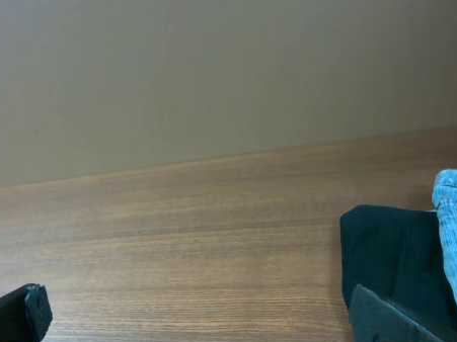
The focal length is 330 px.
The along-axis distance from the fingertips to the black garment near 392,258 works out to 163 mm.
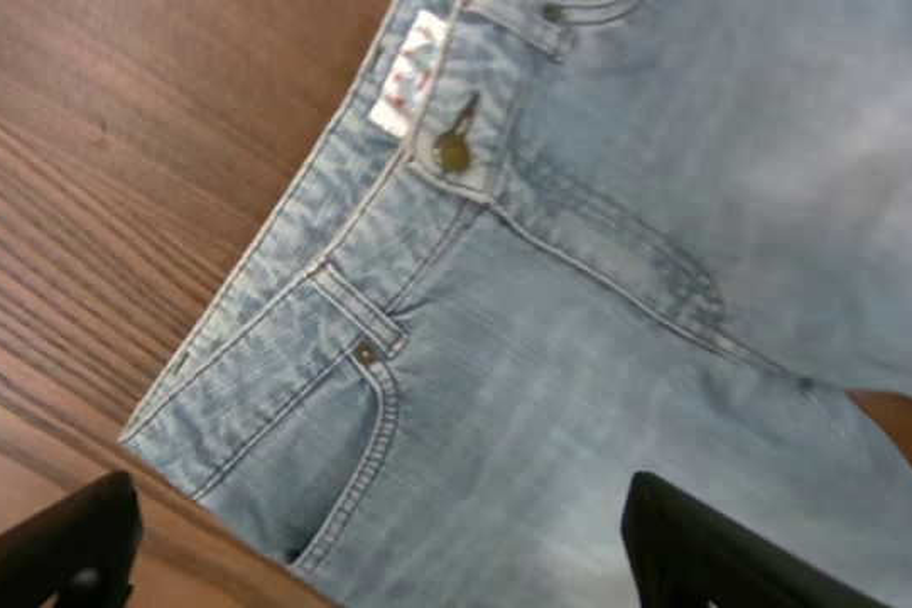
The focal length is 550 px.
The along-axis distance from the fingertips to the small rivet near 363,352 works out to 143 mm.
